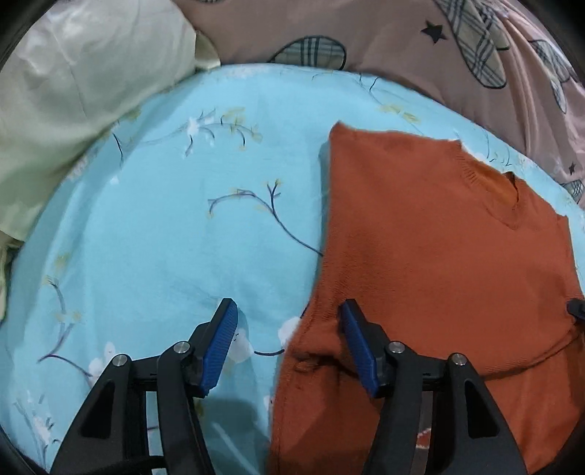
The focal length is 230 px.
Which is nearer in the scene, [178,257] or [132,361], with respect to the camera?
[132,361]

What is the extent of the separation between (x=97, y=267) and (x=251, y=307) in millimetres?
121

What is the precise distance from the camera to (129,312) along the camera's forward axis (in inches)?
4.29

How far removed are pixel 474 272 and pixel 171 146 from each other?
30.4cm

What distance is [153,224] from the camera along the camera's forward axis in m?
0.148

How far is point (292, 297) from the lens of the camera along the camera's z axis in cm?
12.6

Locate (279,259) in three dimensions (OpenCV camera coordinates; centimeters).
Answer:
(-0.6, 0.9, 13.9)

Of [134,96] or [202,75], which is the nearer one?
[134,96]

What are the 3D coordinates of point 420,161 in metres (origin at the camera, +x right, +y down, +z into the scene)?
(0.136, -0.087, 0.193)

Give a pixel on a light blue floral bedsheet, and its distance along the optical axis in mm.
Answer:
(165, 227), 147 mm

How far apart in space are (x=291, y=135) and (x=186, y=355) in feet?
0.689

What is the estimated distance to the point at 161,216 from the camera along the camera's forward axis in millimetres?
152

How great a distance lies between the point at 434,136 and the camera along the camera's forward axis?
0.770ft

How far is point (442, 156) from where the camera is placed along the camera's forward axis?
20.1cm

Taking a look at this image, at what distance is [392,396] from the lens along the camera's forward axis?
0.171 ft

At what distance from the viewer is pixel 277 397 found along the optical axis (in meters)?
0.093

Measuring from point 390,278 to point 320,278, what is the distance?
0.044 metres

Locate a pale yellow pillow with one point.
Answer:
[73, 84]

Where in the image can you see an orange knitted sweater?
[431,240]

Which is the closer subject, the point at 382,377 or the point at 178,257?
the point at 382,377
